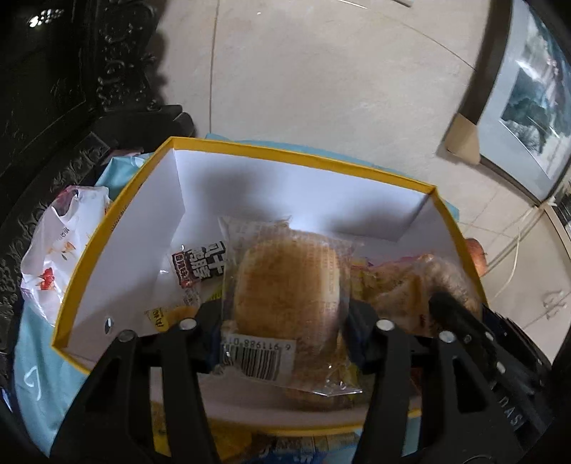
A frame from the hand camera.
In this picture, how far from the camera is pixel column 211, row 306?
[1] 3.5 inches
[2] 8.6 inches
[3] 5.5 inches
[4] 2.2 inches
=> [1] 3.5 inches
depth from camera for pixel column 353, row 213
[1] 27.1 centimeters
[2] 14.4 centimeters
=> [1] 27.1 centimeters
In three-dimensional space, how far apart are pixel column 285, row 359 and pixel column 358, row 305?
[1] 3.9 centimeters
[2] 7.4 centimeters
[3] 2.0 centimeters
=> [1] 3.9 centimeters
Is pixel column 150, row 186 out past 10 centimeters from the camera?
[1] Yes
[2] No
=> [1] Yes
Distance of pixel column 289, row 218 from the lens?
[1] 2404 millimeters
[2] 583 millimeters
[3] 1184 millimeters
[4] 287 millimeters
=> [4] 287 millimeters
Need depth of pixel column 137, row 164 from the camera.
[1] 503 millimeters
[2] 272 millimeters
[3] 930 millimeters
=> [2] 272 millimeters
